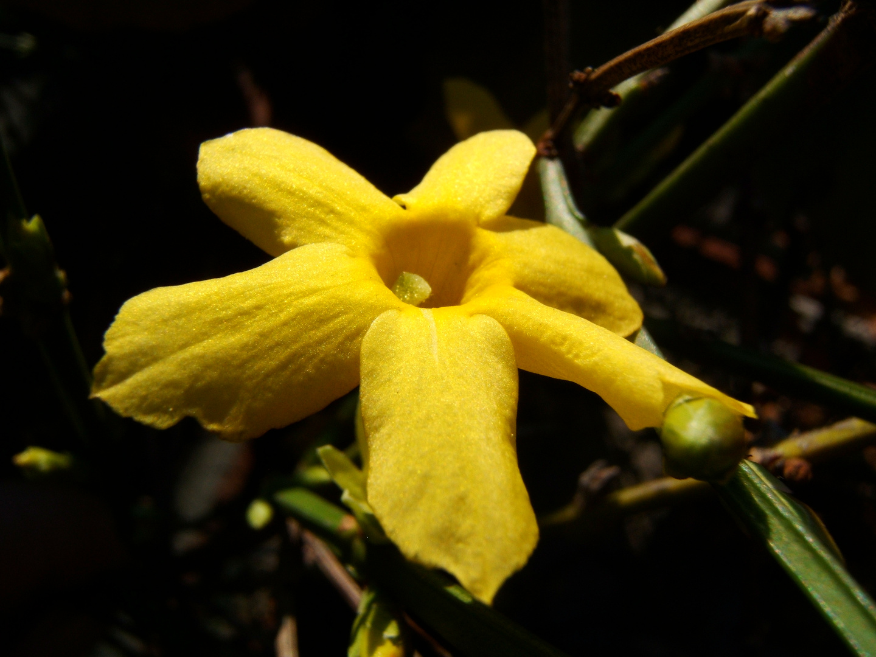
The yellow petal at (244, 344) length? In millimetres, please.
12
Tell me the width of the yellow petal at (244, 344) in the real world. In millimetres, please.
6
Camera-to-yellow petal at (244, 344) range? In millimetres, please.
31
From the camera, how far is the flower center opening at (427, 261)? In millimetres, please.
41
